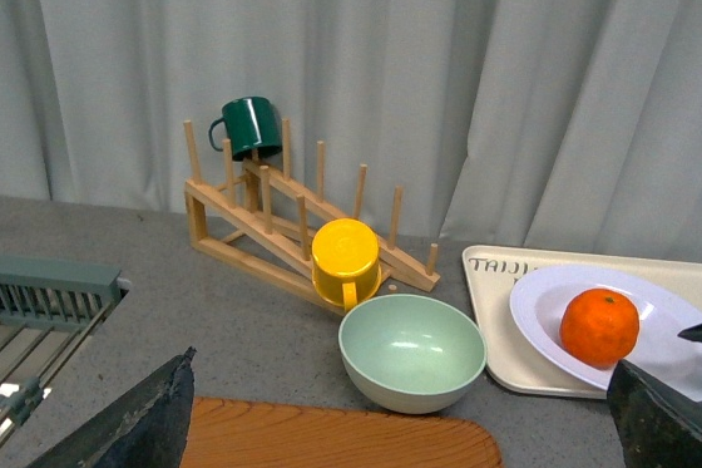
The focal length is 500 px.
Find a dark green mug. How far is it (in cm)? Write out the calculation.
Position in the image: (251, 127)
Edges: (241, 98), (247, 157)
Size in pixels = √((247 − 241)² + (157 − 98)²) = 59 px
True size ≈ 7.6 cm
Distance from the camera = focal length × true size / size in pixels = 500 × 7.6 / 59 = 64.4 cm
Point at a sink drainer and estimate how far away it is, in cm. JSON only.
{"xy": [24, 313], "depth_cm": 64.3}
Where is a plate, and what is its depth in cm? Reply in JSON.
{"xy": [539, 305], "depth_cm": 59.2}
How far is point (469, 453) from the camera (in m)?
0.421
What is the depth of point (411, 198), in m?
0.720
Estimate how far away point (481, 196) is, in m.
0.704
